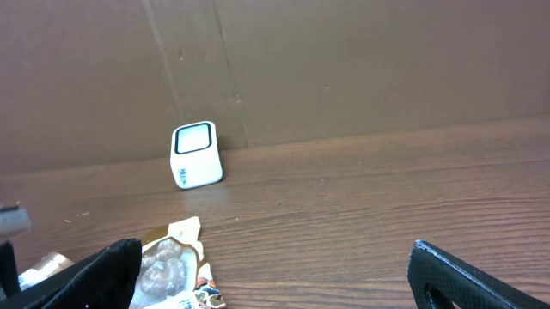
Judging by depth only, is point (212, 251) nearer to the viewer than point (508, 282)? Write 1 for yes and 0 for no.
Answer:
0
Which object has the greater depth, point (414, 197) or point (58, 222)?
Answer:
point (58, 222)
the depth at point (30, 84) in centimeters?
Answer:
67.7 cm
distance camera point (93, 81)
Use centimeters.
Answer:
65.1 cm
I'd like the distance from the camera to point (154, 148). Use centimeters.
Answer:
70.9 cm
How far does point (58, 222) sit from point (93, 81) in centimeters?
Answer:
33.2 cm
